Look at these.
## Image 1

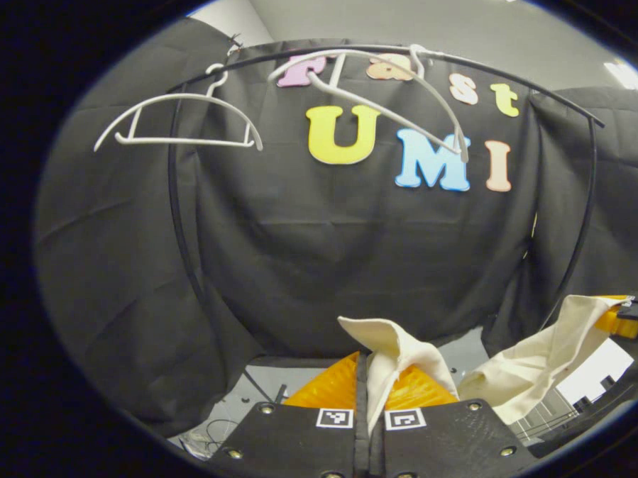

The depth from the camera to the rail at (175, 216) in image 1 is 0.420 metres.
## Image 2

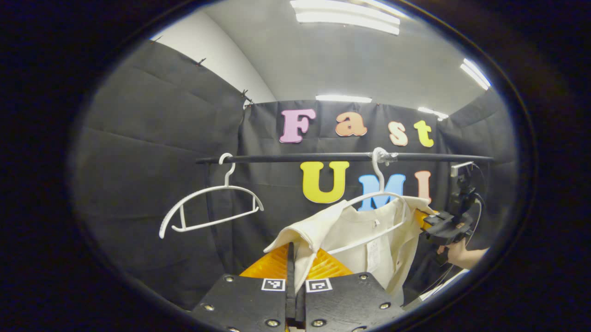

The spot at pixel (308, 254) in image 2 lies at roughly 0.103 metres from the camera.
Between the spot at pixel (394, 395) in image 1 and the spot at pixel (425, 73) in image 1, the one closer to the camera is the spot at pixel (394, 395) in image 1.
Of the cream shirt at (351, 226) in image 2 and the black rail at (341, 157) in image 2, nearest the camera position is the cream shirt.
